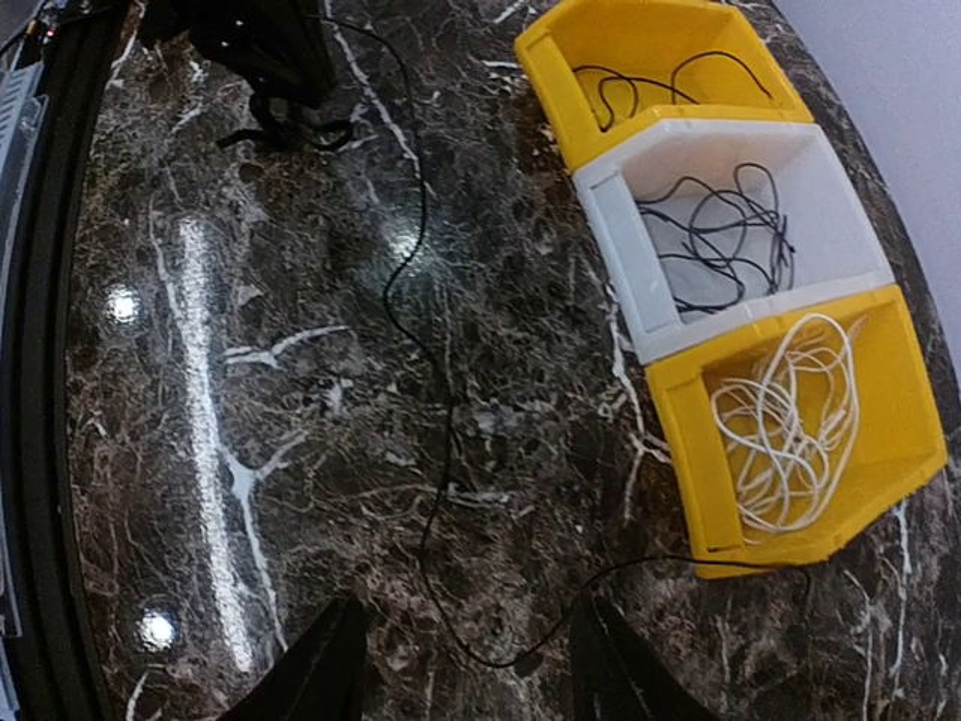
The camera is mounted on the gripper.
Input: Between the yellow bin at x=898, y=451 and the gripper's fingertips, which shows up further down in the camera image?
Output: In the camera image, the gripper's fingertips appear further down.
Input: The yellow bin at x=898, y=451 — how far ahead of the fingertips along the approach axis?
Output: The yellow bin at x=898, y=451: 0.139 metres.
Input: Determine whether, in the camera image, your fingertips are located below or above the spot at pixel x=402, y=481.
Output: In the camera image, the fingertips are below the spot at pixel x=402, y=481.
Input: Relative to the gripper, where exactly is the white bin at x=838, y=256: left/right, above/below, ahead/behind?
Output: 0.249 metres to the right, 0.031 metres up and 0.221 metres forward in the gripper frame.
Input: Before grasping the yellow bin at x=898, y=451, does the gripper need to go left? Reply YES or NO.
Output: NO
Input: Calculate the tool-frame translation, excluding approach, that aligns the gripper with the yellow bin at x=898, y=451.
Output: Aligning the claw with the yellow bin at x=898, y=451 in gripper coordinates takes 0.281 metres to the right and 0.073 metres down.
